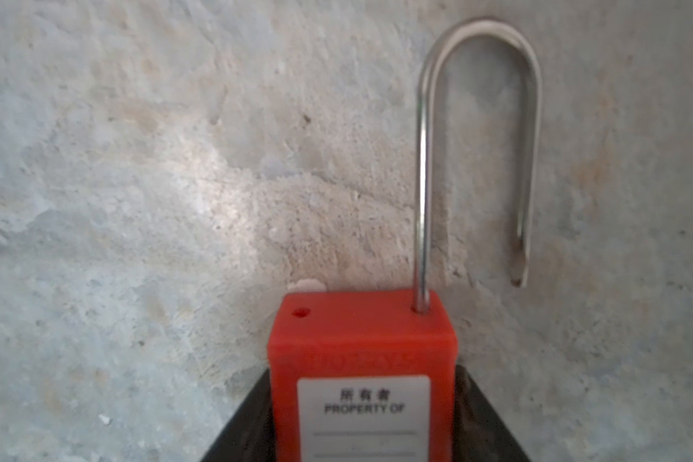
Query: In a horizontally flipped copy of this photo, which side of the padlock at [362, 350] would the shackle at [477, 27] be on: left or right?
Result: left
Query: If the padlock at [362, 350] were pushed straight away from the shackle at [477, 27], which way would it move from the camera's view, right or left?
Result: left
